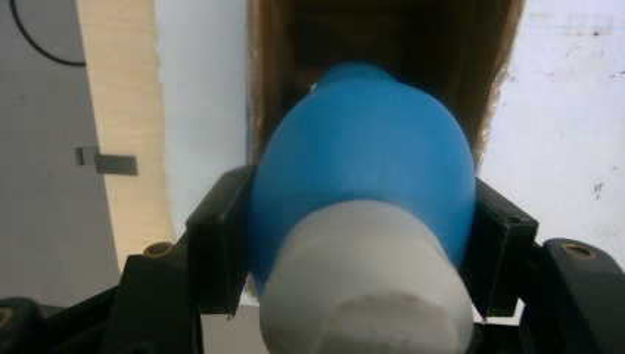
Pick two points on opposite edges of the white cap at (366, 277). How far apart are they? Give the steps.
Physical span ~ 3.4 cm
Endpoints: (270, 277), (459, 277)
Span in the image = 459 - 270 = 189 px
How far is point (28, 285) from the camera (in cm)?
116.8
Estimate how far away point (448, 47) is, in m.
0.17
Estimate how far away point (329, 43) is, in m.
0.28
